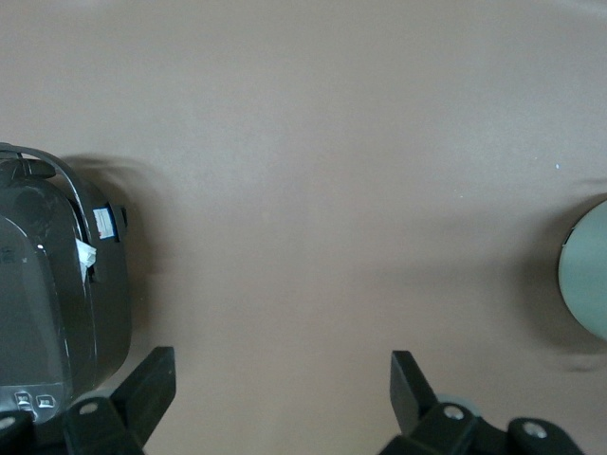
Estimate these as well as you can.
Is the spot at pixel (174,60) more than 31 cm from where the picture was taken? Answer: yes
between the spot at pixel (429,391) and the spot at pixel (549,375) which is further from camera Answer: the spot at pixel (549,375)
Tell me the distance between the camera and the spot at pixel (212,95). Answer: 60.2 cm
distance from camera to the spot at pixel (282,378)? Answer: 65.3 cm
Let me know whether the spot at pixel (262,27) is farther from the camera than 80 cm. Answer: no
How far does the spot at pixel (299,258) lie from the point of view of this shot? Answer: 62.5 cm
Not the pixel distance, the real one: how far is the spot at pixel (174,60) from the spot at pixel (262,27)? Answer: 15.3 cm
